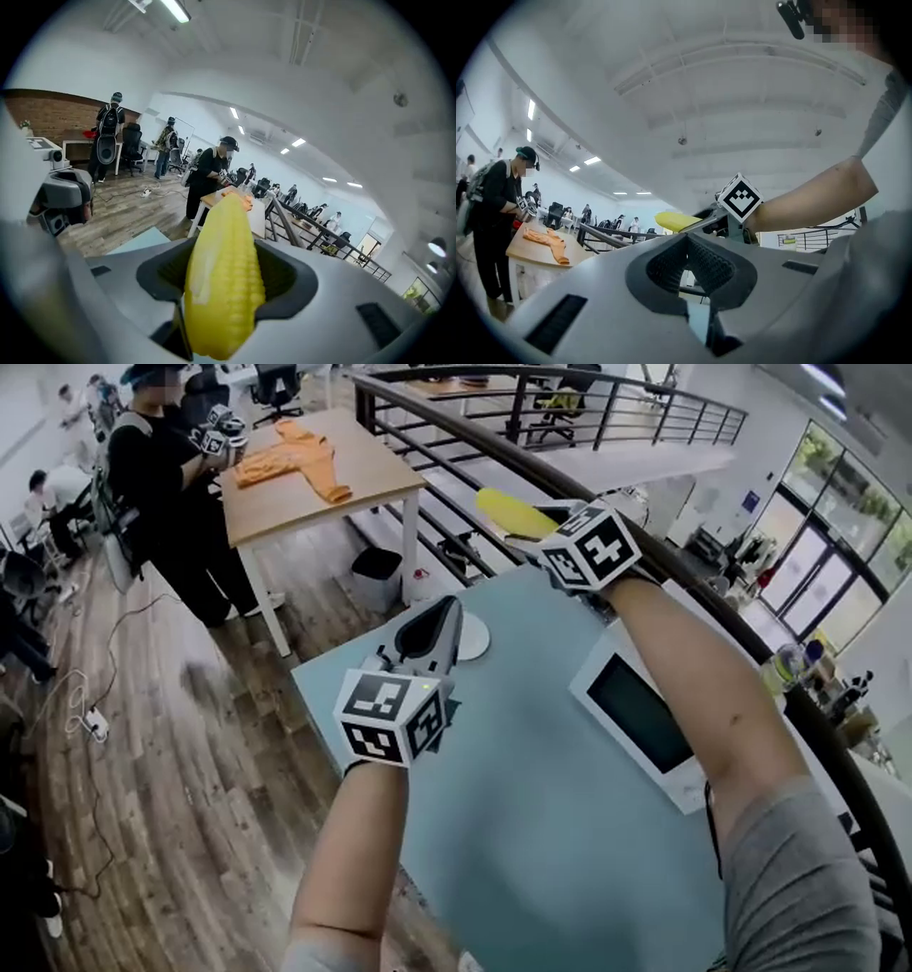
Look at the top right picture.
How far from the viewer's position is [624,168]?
1986 millimetres

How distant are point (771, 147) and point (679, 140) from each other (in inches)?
115.09

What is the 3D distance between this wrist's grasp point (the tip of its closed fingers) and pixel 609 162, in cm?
213.1

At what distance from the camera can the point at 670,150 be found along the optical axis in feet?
11.190

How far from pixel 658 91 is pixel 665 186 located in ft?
8.725

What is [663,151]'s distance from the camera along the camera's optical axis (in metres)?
3.281

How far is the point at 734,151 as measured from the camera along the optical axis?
10.443 ft

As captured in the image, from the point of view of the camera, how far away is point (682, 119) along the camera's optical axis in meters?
2.363

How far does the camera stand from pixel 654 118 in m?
2.384

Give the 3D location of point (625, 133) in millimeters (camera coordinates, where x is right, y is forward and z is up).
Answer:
(-1202, 1918, 976)

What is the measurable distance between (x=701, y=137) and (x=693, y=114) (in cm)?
76.9

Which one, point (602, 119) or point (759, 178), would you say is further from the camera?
point (759, 178)

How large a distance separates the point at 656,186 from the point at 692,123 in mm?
1975

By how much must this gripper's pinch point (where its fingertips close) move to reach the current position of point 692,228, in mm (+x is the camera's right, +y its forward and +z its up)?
(11, 115, -50)

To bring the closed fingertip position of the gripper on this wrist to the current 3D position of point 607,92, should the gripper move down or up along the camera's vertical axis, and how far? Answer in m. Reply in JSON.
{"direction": "up", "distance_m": 1.670}

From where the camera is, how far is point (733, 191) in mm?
187

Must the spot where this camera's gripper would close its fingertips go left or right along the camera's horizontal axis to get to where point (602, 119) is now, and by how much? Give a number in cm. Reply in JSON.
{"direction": "left", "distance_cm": 139.5}

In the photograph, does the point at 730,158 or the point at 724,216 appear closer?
the point at 724,216

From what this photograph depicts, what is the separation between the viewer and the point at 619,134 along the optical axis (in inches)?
70.77

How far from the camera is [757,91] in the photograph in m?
1.554

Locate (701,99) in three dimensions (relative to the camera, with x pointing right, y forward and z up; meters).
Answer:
(0.354, 1.903, 1.711)

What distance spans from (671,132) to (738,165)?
8.438 ft

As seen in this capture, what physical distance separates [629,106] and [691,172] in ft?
10.250

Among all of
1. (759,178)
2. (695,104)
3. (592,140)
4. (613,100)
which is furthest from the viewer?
(759,178)

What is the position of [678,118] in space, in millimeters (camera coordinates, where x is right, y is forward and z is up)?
(-155, 2353, 1507)

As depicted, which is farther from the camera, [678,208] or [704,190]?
[704,190]

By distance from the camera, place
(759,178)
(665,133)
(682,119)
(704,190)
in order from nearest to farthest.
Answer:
(682,119), (665,133), (759,178), (704,190)
